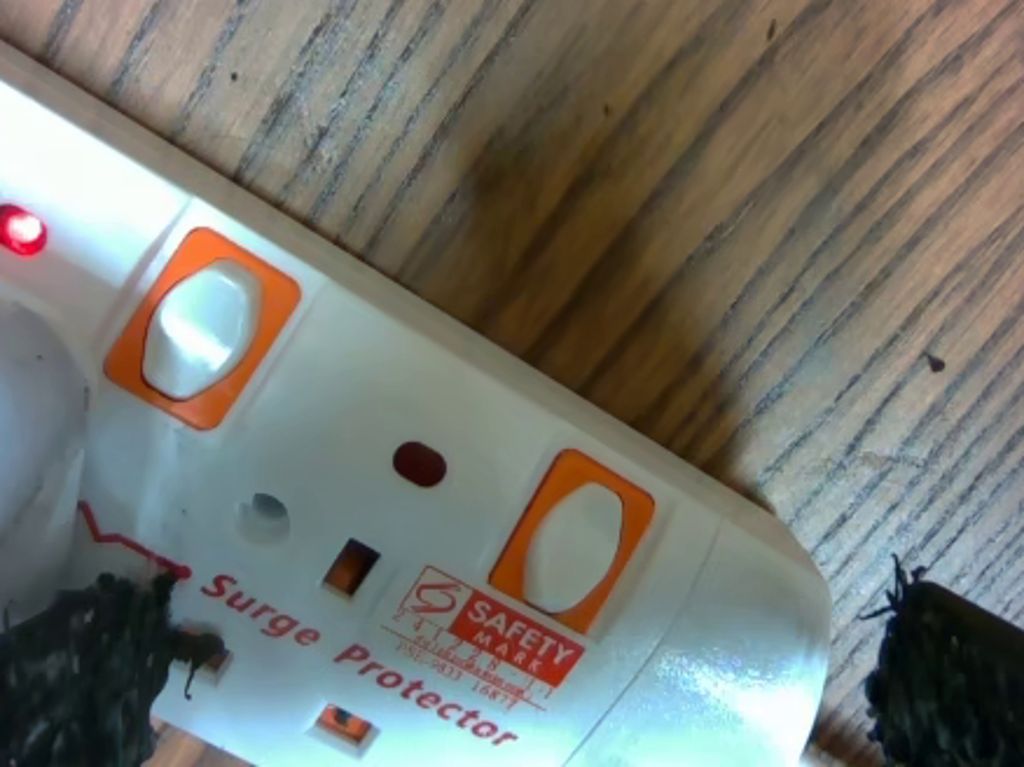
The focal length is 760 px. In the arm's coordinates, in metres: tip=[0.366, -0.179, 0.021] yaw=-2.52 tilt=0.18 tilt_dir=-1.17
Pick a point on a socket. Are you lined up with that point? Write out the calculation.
Socket: pixel (440, 557)
Going straight down, the gripper lands at: (523, 591)
Gap right in the picture ≈ -0.012 m
Gap up in the picture ≈ 0.005 m
Picture right, in the arm's axes = (cos(yaw), sin(yaw)) = (cos(-2.52), sin(-2.52)) = (-0.813, -0.582)
Picture up, in the arm's axes = (-sin(yaw), cos(yaw)) = (0.582, -0.813)
Move = gap right × picture right + gap up × picture up = -0.012 × (-0.813, -0.582) + 0.005 × (0.582, -0.813) = (0.013, 0.003) m
New position = tip + move = (0.366, -0.179) + (0.013, 0.003) = (0.379, -0.176) m
Distance to move = √(0.013² + 0.003²) = 0.013 m
Lined up (within 0.02 m)? 0.013 < 0.02, so yes
